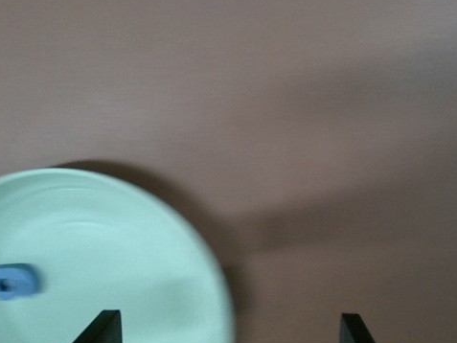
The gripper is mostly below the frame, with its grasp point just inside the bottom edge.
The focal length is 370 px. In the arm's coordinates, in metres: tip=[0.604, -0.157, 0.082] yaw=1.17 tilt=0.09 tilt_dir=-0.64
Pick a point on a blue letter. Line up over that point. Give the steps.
Blue letter: at (11, 282)
Going straight down, the gripper lands at: (242, 259)
Gap right in the image: about -0.155 m
Gap up in the image: about -0.011 m
Image right, in the arm's axes = (cos(yaw), sin(yaw)) = (cos(1.17), sin(1.17)) = (0.390, 0.921)
Image up, in the arm's axes = (-sin(yaw), cos(yaw)) = (-0.921, 0.390)
Move = gap right * image right + gap up * image up = -0.155 * (0.390, 0.921) + (-0.011) * (-0.921, 0.390) = (-0.050, -0.147) m
Goal = tip + move = (0.604, -0.157) + (-0.050, -0.147) = (0.554, -0.304) m
Distance to move = sqrt((-0.050)^2 + (-0.147)^2) = 0.155 m
Lined up already (within 0.02 m)? 0.155 >= 0.02, so no
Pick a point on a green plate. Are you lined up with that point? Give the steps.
Green plate: at (137, 272)
Going straight down, the gripper lands at: (242, 259)
Gap right in the image: about -0.071 m
Gap up in the image: about -0.007 m
Image right, in the arm's axes = (cos(yaw), sin(yaw)) = (cos(1.17), sin(1.17)) = (0.390, 0.921)
Image up, in the arm's axes = (-sin(yaw), cos(yaw)) = (-0.921, 0.390)
Move = gap right * image right + gap up * image up = -0.071 * (0.390, 0.921) + (-0.007) * (-0.921, 0.390) = (-0.021, -0.068) m
Goal = tip + move = (0.604, -0.157) + (-0.021, -0.068) = (0.583, -0.225) m
Distance to move = sqrt((-0.021)^2 + (-0.068)^2) = 0.071 m
Lined up (within 0.02 m)? 0.071 >= 0.02, so no
